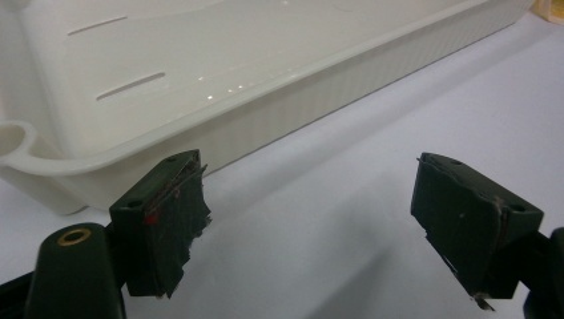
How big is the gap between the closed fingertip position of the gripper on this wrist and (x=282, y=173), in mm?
19

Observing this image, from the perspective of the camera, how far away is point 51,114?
13.9 centimetres

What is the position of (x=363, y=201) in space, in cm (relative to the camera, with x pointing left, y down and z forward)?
(-3.5, 1.8, 12.4)

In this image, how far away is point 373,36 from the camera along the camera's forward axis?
0.19 meters

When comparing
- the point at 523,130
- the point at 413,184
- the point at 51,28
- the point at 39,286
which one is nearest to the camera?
the point at 39,286

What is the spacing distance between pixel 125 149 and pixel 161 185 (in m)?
0.03

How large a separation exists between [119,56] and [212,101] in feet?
0.22

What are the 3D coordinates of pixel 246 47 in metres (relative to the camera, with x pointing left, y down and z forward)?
(0.022, -0.068, 0.175)

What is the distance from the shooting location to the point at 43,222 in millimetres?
112

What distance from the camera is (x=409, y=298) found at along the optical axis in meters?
0.10

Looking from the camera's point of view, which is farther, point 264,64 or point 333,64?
point 264,64

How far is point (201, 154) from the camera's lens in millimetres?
113

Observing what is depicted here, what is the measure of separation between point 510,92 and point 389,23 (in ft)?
0.28

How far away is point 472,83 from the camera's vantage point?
170mm

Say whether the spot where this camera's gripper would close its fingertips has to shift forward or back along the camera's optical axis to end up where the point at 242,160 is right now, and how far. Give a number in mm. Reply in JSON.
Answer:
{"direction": "forward", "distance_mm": 19}

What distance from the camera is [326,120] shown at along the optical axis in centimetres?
14.8

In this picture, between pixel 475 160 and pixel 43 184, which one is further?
pixel 475 160

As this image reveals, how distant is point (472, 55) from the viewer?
184mm

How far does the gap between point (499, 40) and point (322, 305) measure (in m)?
0.21

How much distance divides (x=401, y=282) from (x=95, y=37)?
0.21 metres

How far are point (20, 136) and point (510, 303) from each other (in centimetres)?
16.1

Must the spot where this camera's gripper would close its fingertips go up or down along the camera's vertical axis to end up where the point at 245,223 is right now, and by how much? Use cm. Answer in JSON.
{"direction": "down", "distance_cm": 1.8}

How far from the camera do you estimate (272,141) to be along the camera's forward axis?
0.452 ft

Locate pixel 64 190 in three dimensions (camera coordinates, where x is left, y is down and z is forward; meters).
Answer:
(0.075, 0.011, 0.099)

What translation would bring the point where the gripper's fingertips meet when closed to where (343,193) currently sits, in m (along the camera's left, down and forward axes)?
(-0.017, 0.007, 0.012)

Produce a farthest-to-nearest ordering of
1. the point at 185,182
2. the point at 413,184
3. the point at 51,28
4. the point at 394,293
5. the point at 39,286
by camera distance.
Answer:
the point at 51,28
the point at 413,184
the point at 394,293
the point at 185,182
the point at 39,286

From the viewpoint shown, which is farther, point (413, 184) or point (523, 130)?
point (523, 130)
